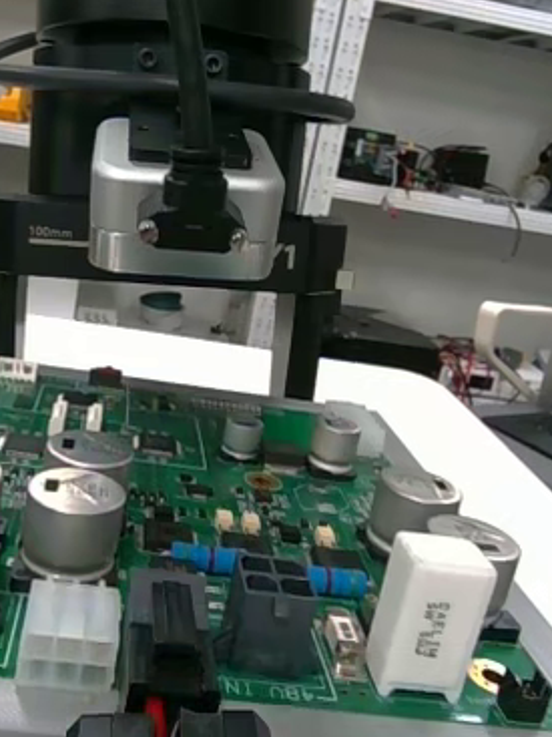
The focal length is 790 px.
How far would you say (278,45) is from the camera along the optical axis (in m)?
0.226

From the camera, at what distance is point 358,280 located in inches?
118.35

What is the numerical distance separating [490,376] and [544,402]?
3.300ft

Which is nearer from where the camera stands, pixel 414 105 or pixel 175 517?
pixel 175 517

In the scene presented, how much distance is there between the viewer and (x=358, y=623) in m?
0.144

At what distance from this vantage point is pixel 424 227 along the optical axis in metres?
2.971

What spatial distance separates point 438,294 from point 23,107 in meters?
1.639

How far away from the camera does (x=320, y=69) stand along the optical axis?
7.913ft

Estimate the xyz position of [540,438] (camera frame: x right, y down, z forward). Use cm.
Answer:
(50.7, 13.7, 158.1)

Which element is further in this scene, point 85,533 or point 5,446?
point 5,446

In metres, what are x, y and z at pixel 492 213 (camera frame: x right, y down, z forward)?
(0.685, -0.493, 2.610)

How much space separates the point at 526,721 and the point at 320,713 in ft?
0.114

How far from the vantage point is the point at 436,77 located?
2973mm

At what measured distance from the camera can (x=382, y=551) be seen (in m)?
0.176

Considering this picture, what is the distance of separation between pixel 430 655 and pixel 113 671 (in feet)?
0.162

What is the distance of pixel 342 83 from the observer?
2.432 m

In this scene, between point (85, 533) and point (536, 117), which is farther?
point (536, 117)

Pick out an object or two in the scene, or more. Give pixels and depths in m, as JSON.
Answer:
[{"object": "black plug", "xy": [169, 643], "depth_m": 0.109}]
